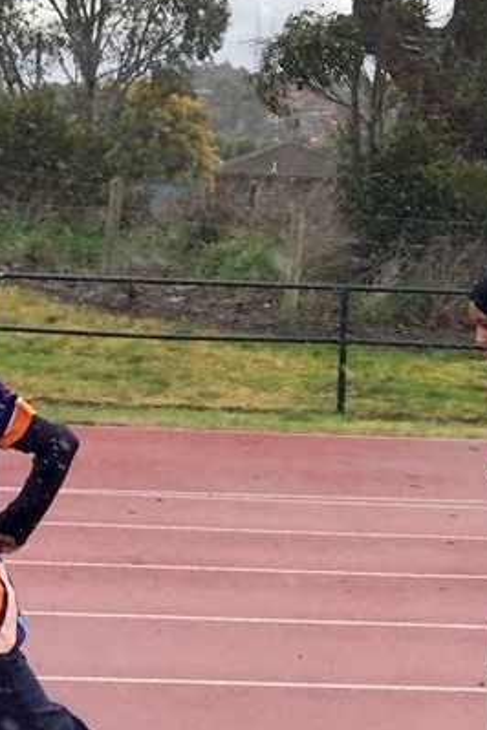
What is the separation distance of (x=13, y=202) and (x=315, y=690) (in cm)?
1857

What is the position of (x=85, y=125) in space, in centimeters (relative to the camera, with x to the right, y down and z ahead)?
(-341, -517, 3988)

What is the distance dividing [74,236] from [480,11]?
6.25m

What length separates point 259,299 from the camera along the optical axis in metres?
22.1

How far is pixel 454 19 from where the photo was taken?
980 inches

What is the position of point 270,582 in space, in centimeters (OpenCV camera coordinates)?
(14, 112, 948)

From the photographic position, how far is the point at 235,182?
26375 millimetres

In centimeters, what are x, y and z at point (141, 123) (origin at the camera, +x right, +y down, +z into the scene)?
(-254, -606, 4637)

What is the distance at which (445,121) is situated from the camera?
2417 cm

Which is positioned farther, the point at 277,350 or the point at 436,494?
the point at 277,350

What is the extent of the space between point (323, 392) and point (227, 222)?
6431 mm

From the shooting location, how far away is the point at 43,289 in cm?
2332

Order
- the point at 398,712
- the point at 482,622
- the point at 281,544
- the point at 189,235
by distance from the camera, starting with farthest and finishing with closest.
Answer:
the point at 189,235
the point at 281,544
the point at 482,622
the point at 398,712

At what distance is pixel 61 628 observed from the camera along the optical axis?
27.0 ft

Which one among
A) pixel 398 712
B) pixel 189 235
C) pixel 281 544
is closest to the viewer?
pixel 398 712

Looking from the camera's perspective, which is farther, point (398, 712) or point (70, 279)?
point (70, 279)

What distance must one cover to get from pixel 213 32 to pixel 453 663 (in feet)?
141

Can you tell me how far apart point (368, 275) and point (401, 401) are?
4377mm

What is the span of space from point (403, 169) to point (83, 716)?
56.4 ft

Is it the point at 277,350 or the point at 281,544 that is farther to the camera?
the point at 277,350

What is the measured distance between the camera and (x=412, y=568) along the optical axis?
1006 centimetres

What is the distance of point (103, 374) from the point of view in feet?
61.4

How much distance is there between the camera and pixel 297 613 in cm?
875
